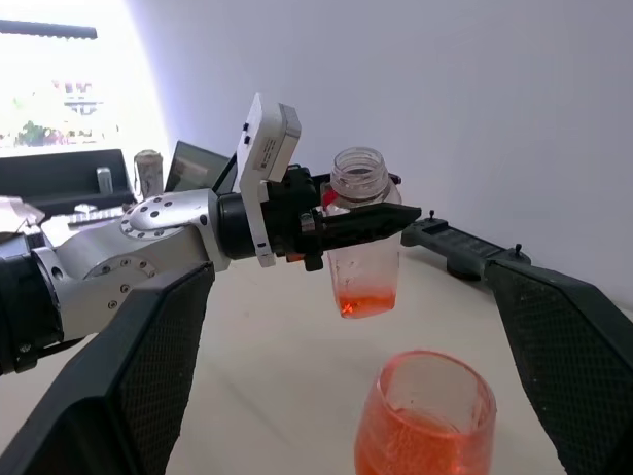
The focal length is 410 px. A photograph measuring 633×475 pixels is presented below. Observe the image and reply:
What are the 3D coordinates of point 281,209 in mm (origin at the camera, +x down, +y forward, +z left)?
(-19, 274, 24)

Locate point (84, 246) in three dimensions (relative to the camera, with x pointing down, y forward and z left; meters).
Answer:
(0.005, 0.247, 0.143)

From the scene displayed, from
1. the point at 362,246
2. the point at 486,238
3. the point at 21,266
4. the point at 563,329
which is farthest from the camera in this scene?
the point at 486,238

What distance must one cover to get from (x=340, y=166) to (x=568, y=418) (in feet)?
0.75

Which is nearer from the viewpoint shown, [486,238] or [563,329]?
[563,329]

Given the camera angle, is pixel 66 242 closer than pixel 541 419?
No

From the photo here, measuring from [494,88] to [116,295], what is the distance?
0.63 m

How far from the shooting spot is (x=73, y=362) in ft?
0.20

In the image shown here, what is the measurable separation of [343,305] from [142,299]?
288mm

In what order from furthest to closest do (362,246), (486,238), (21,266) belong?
1. (486,238)
2. (362,246)
3. (21,266)

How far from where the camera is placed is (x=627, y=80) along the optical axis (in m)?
0.52

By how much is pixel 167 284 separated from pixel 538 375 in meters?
0.08

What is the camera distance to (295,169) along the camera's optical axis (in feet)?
0.95

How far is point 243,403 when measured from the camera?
1.286 feet

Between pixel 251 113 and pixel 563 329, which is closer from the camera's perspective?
pixel 563 329

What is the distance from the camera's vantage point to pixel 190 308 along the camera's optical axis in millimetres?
85

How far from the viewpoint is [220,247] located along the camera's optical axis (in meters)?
0.28

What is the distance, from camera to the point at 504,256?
0.59 m

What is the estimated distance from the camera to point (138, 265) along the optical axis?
25.5cm

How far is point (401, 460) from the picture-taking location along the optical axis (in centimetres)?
19.6

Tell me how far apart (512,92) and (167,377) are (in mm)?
693

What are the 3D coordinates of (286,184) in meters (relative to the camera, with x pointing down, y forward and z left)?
(-0.036, 0.279, 0.020)
